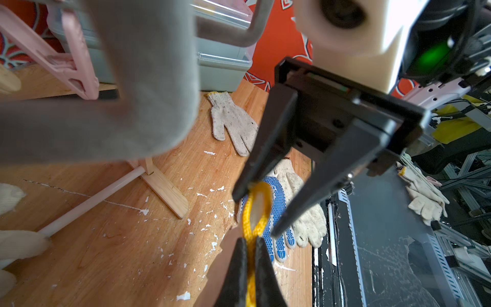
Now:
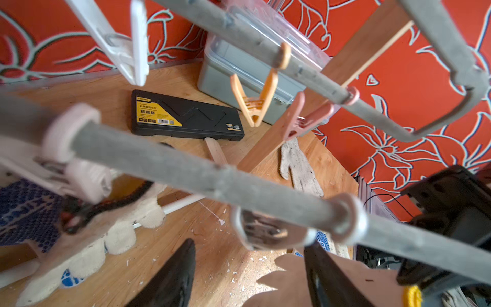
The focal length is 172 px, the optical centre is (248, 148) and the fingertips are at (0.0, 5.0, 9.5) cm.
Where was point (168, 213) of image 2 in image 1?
[58, 230]
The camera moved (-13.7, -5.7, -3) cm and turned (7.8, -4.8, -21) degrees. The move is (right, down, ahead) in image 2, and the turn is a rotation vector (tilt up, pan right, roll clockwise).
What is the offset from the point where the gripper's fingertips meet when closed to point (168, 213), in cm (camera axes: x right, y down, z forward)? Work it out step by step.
Same point in image 1: (58, 230)
Lens distortion: small
With the camera's turn undone = (58, 230) rotated by (-7.8, 4.8, 21) degrees = (60, 181)
Shift in x = 60 − 168 = -108 px
Pixels from centre = 60 − 248 = -188 px
Depth = (focal length × move right − pixels from centre × move ahead) / shift = (172 × (-13.7) − (-188) × (-3)) / (-108) = (-2356.4 − 564) / (-108) = -2920.4 / (-108) = 27.0 cm
Right of the camera ≈ -12.6 cm
Down from the camera ≈ 9.5 cm
Offset = (right, down, depth) − fingertips = (-12.6, 9.5, 27.0) − (0.0, 5.0, 9.5) = (-12.6, 4.5, 17.5) cm
Between the fingers? no
